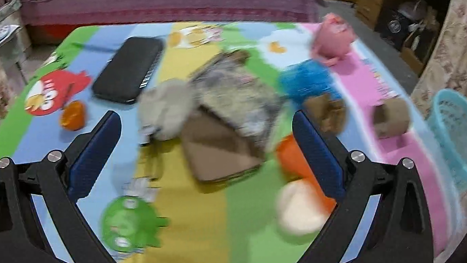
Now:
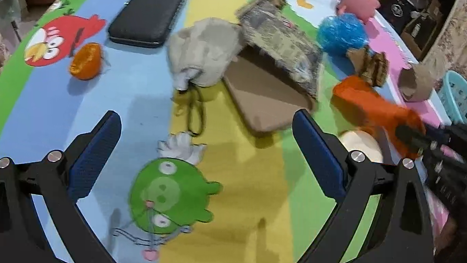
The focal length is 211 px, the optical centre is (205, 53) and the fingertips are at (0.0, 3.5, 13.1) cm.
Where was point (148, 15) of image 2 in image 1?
[124, 75]
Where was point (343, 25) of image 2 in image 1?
[301, 74]
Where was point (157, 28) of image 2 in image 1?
[132, 87]
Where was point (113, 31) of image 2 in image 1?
[96, 88]
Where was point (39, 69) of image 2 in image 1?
[37, 118]
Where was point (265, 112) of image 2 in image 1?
[212, 163]
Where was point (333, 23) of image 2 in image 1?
[291, 73]
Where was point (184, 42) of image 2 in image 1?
[150, 101]
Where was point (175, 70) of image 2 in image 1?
[141, 126]
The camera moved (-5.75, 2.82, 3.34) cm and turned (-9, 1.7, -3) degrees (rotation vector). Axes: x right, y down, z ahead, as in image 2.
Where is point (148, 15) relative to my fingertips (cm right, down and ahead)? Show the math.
Match in image 1: (124, 75)
Lens distortion: too large to triangulate
Depth by eye ≈ 27.1 cm
Right of the camera ≈ -7.6 cm
Down from the camera ≈ -5.0 cm
Offset = (right, down, depth) - fingertips = (-7.6, -5.0, 27.1) - (0.0, 3.5, 13.1) = (-7.6, -8.5, 14.0) cm
Would closing now pinch that exact spot? no
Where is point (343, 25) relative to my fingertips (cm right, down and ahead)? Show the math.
Match in image 1: (301, 74)
Lens distortion: too large to triangulate
Depth by eye ≈ 22.4 cm
Right of the camera ≈ 17.5 cm
Down from the camera ≈ -3.6 cm
Offset = (right, down, depth) - fingertips = (17.5, -3.6, 22.4) - (0.0, 3.5, 13.1) = (17.5, -7.1, 9.3) cm
Would closing now pinch that exact spot? no
